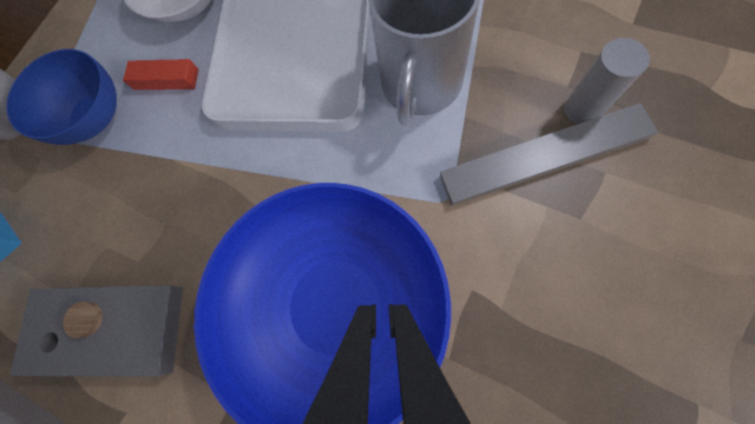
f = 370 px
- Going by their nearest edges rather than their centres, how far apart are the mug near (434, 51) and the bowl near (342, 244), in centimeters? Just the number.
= 6.6
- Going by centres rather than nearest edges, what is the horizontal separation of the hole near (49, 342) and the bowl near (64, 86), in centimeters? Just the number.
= 23.5
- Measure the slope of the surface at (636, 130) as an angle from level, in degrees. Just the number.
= 0
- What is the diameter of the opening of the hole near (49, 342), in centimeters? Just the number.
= 1.7
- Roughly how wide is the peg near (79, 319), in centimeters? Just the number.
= 3.0
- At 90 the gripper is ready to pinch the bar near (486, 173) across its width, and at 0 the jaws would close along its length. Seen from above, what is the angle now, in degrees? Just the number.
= 17
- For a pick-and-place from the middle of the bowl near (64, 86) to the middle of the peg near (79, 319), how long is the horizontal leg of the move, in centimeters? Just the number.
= 22.2
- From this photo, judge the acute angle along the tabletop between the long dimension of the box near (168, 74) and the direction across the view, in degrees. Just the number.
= 3
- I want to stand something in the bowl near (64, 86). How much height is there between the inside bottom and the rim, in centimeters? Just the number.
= 4.3
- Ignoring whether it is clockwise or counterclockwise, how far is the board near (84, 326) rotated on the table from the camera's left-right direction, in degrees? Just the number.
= 1
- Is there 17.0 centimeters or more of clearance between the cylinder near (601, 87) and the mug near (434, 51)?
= nope
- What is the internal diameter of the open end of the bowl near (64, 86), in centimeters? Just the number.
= 9.6
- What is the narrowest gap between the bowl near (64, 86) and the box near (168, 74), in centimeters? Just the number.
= 0.9
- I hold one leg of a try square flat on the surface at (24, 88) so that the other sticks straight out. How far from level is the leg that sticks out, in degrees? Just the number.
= 6
